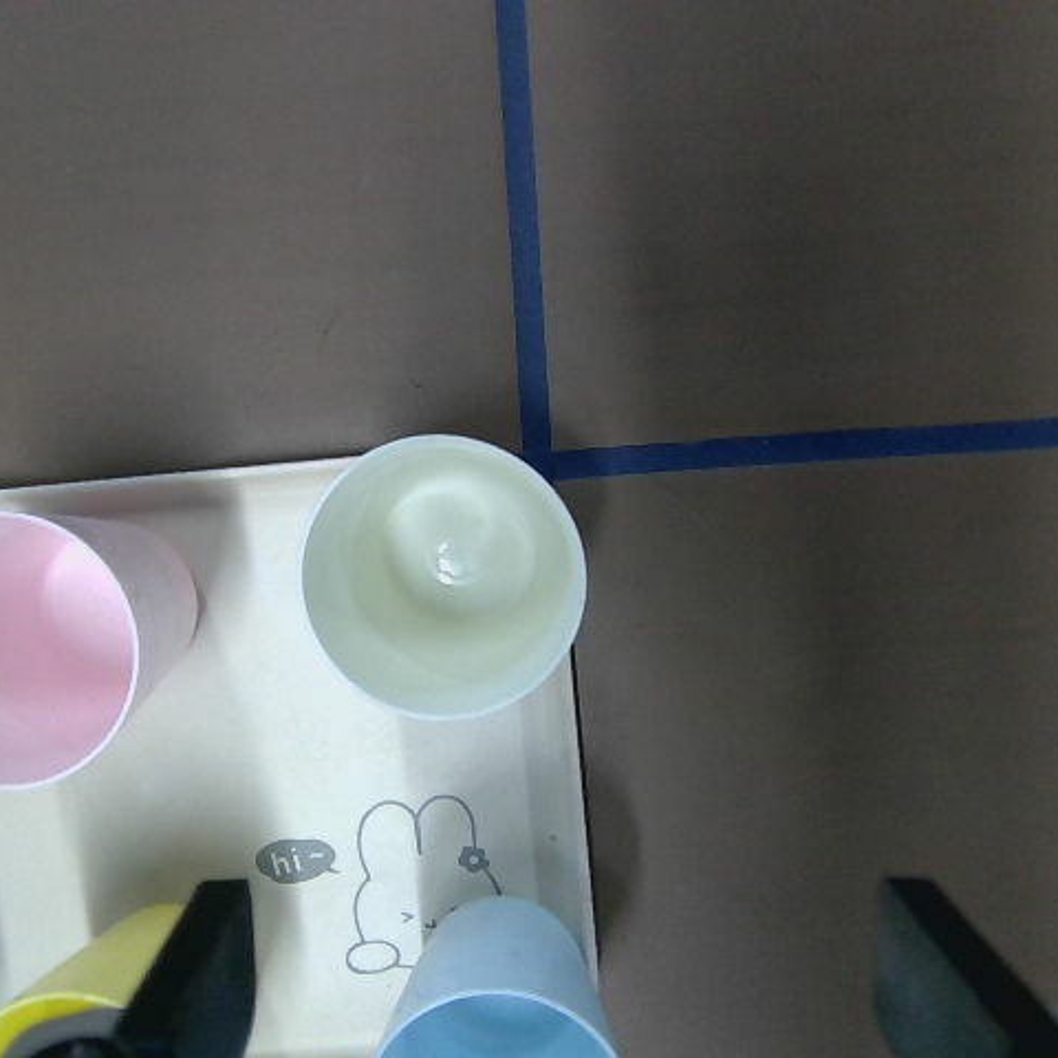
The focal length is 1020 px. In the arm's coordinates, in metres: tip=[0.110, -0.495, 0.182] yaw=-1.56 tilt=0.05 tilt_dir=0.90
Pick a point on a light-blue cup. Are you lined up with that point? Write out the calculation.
Light-blue cup: pixel (501, 986)
Spot straight below the gripper: (552, 666)
Gap right in the picture ≈ -0.016 m
Gap up in the picture ≈ -0.075 m
Picture right, in the arm's axes = (cos(yaw), sin(yaw)) = (cos(-1.56), sin(-1.56)) = (0.011, -1.000)
Picture up, in the arm's axes = (-sin(yaw), cos(yaw)) = (1.000, 0.011)
Move = gap right × picture right + gap up × picture up = -0.016 × (0.011, -1.000) + (-0.075) × (1.000, 0.011) = (-0.075, 0.015) m
New position = tip + move = (0.110, -0.495) + (-0.075, 0.015) = (0.035, -0.480) m
Length of the move = √((-0.075)² + 0.015²) = 0.076 m
Lined up (within 0.02 m)? 0.076 ≥ 0.02, so no
